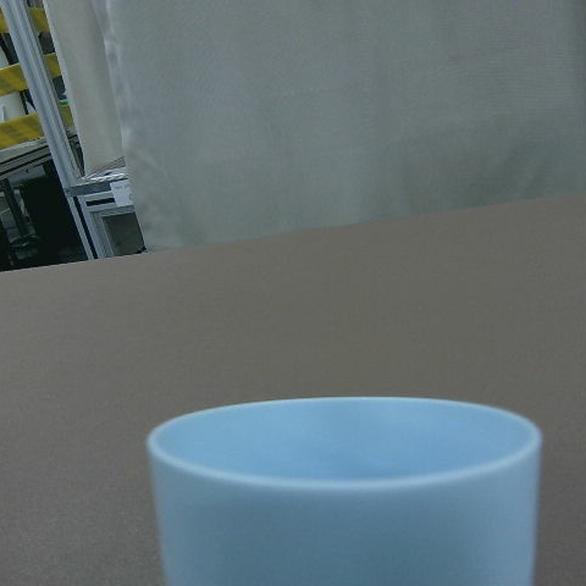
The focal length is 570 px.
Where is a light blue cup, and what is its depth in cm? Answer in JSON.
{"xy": [360, 491], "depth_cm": 14.0}
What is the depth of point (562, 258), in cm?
35.8
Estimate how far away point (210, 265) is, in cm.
46.5
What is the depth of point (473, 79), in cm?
95.5
